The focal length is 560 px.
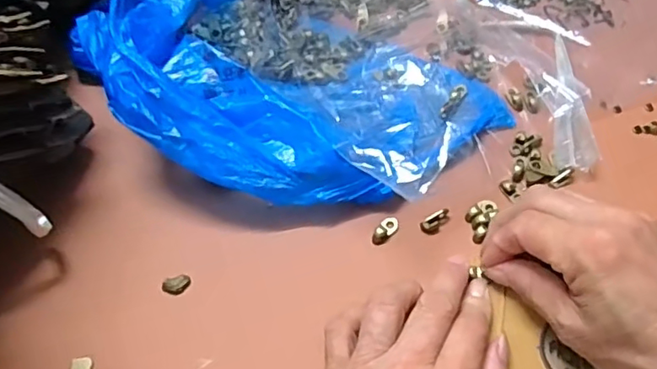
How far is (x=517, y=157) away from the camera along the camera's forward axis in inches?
13.25

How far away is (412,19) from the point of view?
0.412 metres

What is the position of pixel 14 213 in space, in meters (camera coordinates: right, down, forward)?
(-0.154, 0.015, 0.300)

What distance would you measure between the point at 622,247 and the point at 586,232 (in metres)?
0.016

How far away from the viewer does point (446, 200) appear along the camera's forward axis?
321 mm

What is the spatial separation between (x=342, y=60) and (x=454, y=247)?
0.161m

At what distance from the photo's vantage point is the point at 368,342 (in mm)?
244

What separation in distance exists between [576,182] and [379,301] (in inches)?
6.16

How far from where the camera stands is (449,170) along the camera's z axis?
32.7 cm

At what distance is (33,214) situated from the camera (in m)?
0.314

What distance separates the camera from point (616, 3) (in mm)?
405

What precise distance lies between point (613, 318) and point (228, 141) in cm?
21.1

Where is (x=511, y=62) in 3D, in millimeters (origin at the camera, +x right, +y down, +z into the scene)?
(127, -84, 376)

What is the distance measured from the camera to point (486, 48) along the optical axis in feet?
1.267

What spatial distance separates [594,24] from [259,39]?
244 mm

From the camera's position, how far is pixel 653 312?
214 mm

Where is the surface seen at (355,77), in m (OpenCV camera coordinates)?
(0.020, -0.073, 0.386)

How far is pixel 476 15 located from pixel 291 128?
0.590ft
